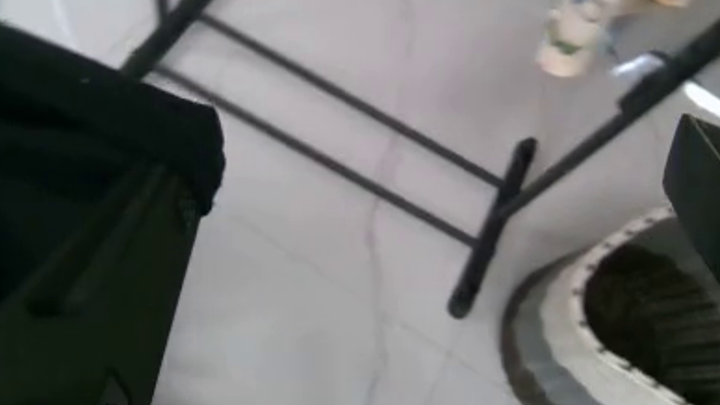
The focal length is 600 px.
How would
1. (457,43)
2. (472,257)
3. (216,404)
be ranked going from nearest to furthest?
(216,404)
(472,257)
(457,43)

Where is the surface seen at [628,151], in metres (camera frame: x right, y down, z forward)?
(0.605, -0.116, 1.311)

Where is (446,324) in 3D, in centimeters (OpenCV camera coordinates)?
(15.4, 21.3, 108.1)

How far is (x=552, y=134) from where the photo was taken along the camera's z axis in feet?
4.18

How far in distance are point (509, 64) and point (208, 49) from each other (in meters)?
0.65

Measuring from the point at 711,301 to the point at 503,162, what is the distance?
17.98 inches

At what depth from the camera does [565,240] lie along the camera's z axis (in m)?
1.19

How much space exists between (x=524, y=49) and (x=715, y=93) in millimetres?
480

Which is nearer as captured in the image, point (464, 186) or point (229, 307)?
point (229, 307)

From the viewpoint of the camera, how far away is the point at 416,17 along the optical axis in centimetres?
129.5

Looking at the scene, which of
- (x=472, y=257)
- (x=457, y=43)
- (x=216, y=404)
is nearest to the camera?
(x=216, y=404)

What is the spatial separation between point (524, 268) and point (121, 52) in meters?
0.85

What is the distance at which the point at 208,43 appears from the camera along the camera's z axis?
1152mm

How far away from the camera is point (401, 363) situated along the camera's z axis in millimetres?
1041

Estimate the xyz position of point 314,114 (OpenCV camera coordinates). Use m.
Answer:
(-0.087, -0.173, 1.157)

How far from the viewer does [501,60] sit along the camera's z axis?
1.31m

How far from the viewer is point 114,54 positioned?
110.3 centimetres

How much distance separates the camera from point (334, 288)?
1.06 meters

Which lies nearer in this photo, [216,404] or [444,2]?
[216,404]

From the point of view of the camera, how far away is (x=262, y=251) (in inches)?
41.31

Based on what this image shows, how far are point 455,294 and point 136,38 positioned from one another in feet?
2.48

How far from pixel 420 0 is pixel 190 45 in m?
0.51

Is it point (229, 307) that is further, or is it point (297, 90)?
point (297, 90)
